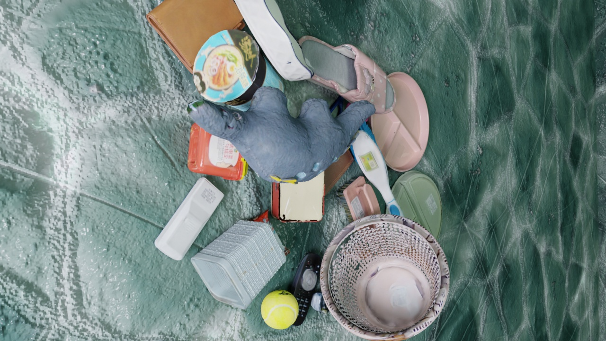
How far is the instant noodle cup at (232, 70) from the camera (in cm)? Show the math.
Edges: (204, 43), (249, 108)
Real size across the line of sight ≈ 12.1 cm
Size in the image = √((249 − 204)² + (108 − 43)²) = 79 px
Focal length ≈ 430 px
Distance from the camera = focal length × real size / size in the image = 430 × 12.1 / 79 = 65.9 cm
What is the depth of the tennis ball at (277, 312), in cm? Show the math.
Edges: (280, 289), (280, 329)
Real size across the line of sight ≈ 6.9 cm
Size in the image = 329 − 289 = 40 px
Distance from the camera = focal length × real size / size in the image = 430 × 6.9 / 40 = 74.2 cm
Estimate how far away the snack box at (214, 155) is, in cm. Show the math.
Edges: (188, 151), (247, 164)
Real size across the line of sight ≈ 9.3 cm
Size in the image = √((247 − 188)² + (164 − 151)²) = 60 px
Distance from the camera = focal length × real size / size in the image = 430 × 9.3 / 60 = 66.7 cm
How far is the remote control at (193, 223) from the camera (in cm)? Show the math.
Edges: (213, 184), (163, 253)
Real size across the line of sight ≈ 12.9 cm
Size in the image = √((213 − 163)² + (253 − 184)²) = 85 px
Distance from the camera = focal length × real size / size in the image = 430 × 12.9 / 85 = 65.3 cm
